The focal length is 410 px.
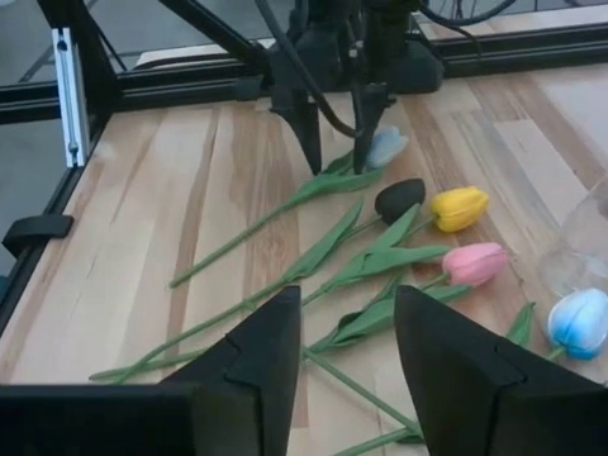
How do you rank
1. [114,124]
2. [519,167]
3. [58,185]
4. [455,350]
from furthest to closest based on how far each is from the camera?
[114,124] > [58,185] > [519,167] > [455,350]

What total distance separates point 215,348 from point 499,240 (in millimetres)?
320

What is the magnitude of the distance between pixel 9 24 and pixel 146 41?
4.345 ft

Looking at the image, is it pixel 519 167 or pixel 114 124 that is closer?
pixel 519 167

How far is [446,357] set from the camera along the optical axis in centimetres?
7.4

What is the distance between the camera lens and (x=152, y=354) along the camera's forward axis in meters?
0.29

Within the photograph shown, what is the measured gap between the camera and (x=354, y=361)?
27.6 centimetres

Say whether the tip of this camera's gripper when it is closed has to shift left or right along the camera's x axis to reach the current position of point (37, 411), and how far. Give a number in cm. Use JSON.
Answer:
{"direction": "left", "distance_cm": 3.5}

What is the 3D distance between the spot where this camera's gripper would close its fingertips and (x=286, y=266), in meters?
0.23

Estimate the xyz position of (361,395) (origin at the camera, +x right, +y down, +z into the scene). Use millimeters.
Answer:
(37, 107, 260)

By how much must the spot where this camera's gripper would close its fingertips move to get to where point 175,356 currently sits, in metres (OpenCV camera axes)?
(-0.103, 0.072, 0.180)

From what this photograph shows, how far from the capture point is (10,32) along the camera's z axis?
10.104ft

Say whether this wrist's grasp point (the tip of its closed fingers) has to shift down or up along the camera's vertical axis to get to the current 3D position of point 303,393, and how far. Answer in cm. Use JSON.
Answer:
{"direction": "down", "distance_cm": 8.8}

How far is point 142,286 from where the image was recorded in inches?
13.17

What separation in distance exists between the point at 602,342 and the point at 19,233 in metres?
0.47

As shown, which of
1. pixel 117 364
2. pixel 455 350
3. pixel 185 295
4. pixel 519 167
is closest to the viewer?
pixel 455 350

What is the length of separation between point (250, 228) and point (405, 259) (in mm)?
139

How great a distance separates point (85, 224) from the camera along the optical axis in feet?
1.28

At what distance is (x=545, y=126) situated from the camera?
1.436ft

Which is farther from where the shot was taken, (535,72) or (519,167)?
(535,72)

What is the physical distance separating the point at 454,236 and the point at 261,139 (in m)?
0.24

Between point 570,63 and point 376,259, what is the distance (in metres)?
0.42

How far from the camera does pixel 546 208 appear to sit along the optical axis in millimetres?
356

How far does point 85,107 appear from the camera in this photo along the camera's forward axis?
478 mm

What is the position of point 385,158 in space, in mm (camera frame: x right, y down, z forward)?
(80, -68, 401)

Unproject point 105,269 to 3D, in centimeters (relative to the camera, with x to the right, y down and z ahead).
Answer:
(-16.9, 3.5, 35.0)

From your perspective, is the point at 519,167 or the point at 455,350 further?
the point at 519,167
